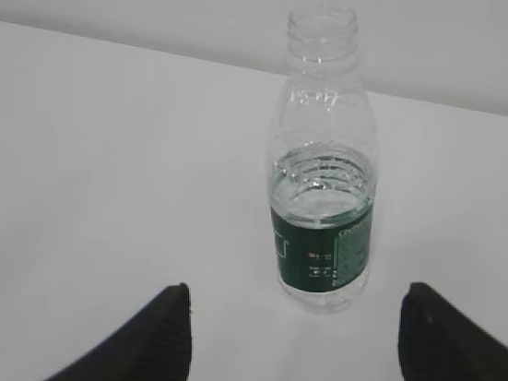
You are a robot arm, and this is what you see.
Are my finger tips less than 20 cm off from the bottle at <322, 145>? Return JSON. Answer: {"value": true}
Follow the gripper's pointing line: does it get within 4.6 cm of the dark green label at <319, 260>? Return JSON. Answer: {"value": false}
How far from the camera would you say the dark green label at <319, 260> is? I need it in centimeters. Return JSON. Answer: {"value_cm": 25.2}
